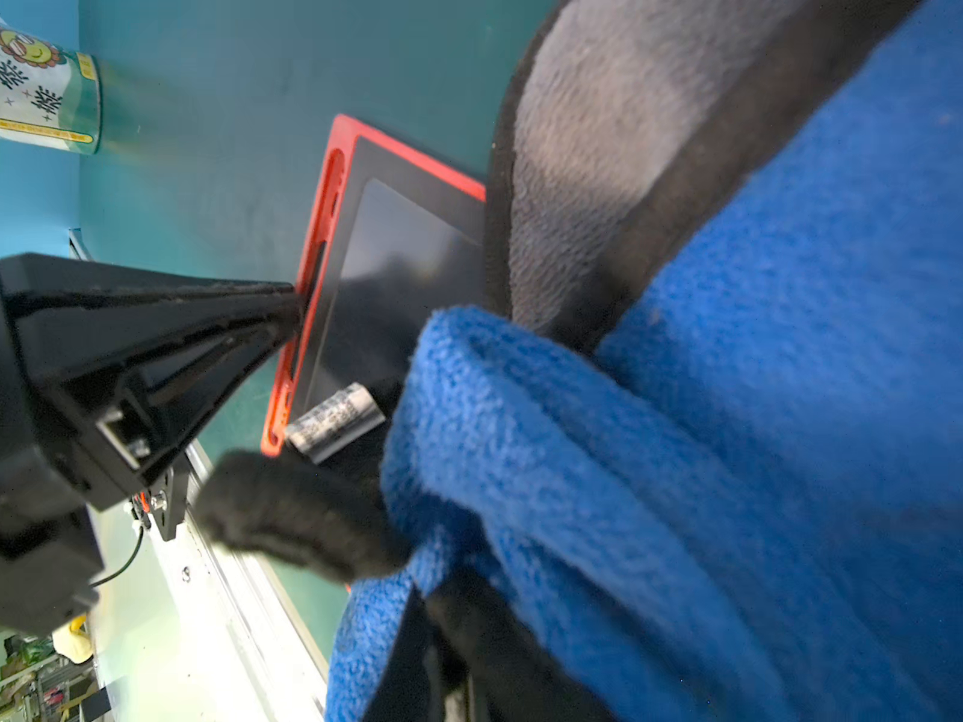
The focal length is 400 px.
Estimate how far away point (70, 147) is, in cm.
35.9
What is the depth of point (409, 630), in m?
0.068
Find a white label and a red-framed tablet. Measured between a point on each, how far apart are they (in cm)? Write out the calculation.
White label: pixel (348, 414), depth ~ 11.9 cm
Red-framed tablet: pixel (393, 257), depth ~ 12.8 cm
Gap in the image plane ~ 4.7 cm
Depth gap = 12.8 - 11.9 = 0.9 cm
Straight-line distance = sqrt(gap in the image plane**2 + depth gap**2) = sqrt(4.7**2 + 0.9**2) = 4.8 cm
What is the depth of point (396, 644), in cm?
6.6
